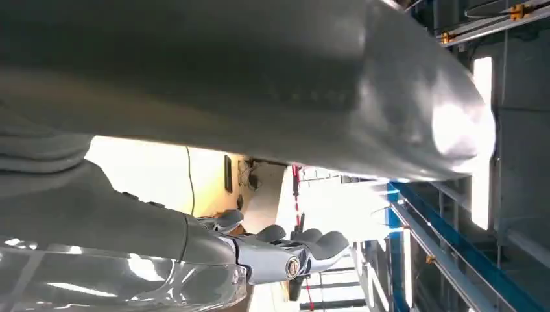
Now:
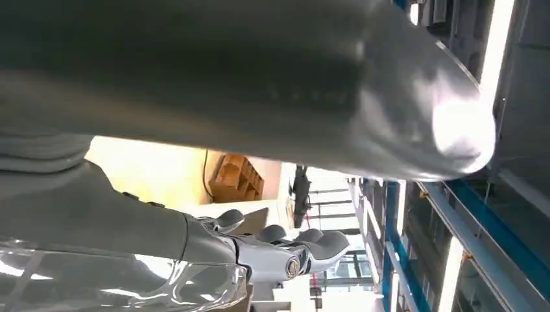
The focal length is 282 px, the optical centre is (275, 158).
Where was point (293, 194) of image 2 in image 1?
hidden
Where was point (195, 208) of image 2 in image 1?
hidden
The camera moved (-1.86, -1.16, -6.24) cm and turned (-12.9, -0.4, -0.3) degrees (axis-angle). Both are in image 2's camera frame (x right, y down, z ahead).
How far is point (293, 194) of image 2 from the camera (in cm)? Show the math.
Same point in image 1: hidden, so can't triangulate
Depth ≈ 102.4 cm
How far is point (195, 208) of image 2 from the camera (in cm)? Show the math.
Same point in image 1: hidden, so can't triangulate
Depth ≈ 82.3 cm
